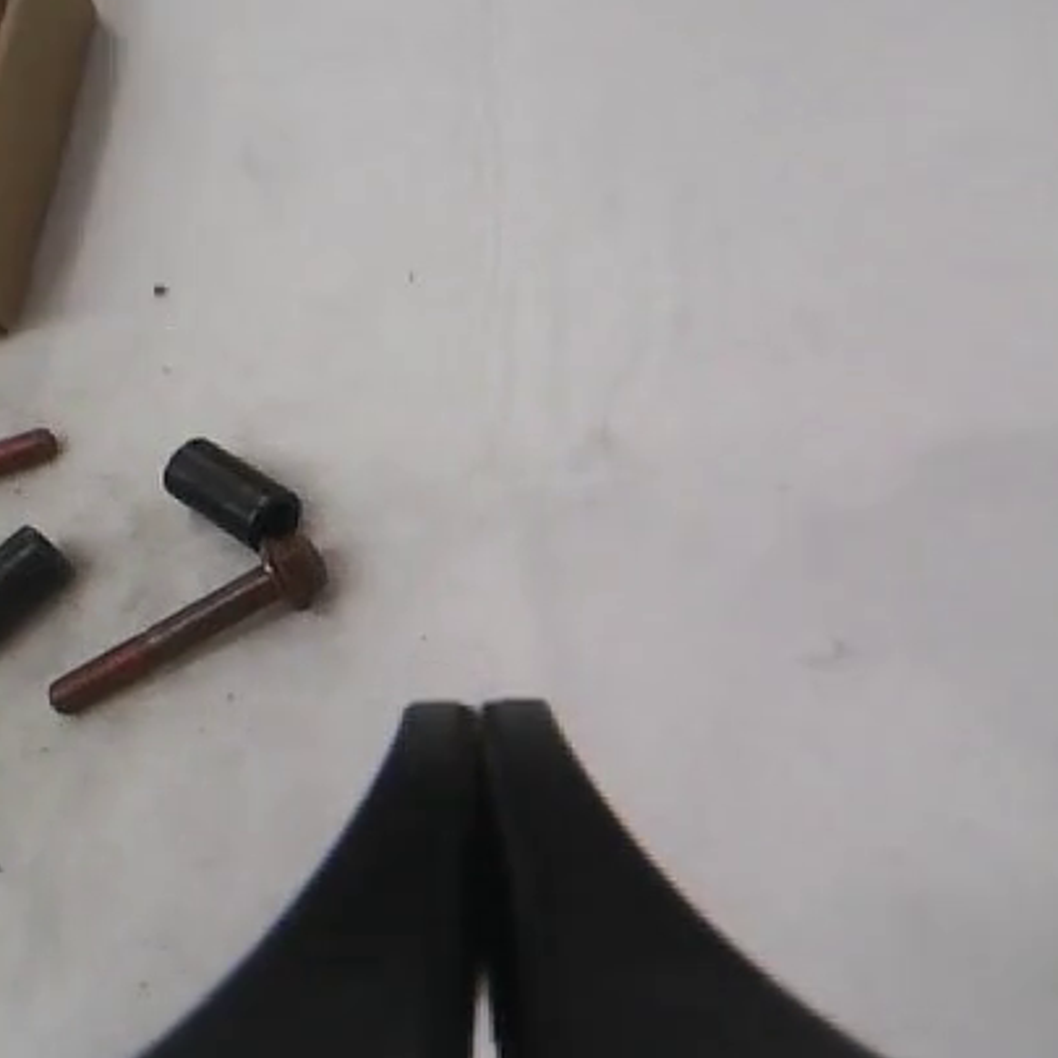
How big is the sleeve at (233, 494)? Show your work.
True span ≈ 3.8 cm
Opposite edges: (175, 455), (292, 534)
Apparent span = √((292 - 175)² + (534 - 455)²) = 141 px
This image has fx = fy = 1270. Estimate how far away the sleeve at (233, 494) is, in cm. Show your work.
Depth = focal length × true span / apparent span = 1270 × 3.8 / 141 = 34.2 cm
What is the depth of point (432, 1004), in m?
0.070
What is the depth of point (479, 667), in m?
0.297
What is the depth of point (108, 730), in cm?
31.6
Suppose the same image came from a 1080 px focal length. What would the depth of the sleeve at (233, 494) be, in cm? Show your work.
Depth = focal length × true span / apparent span = 1080 × 3.8 / 141 = 29.1 cm
